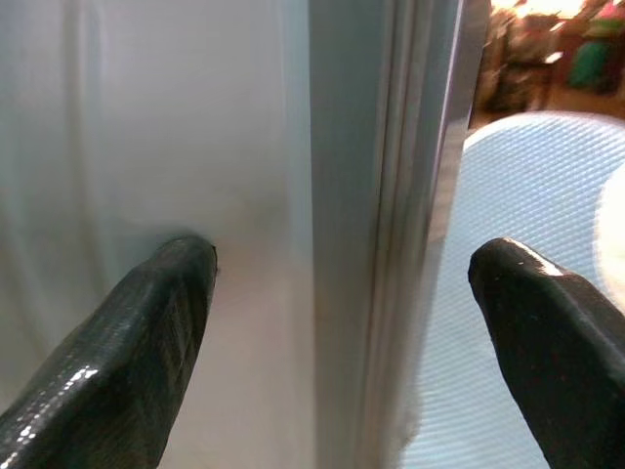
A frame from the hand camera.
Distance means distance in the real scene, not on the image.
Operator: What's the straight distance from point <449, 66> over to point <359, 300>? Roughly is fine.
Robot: 7 cm
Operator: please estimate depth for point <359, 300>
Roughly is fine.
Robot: 12 cm
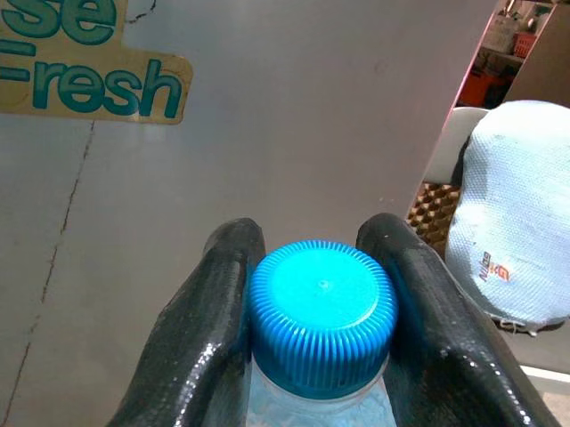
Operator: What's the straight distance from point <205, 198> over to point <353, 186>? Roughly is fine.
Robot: 13 cm
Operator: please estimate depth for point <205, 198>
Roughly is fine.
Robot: 28 cm
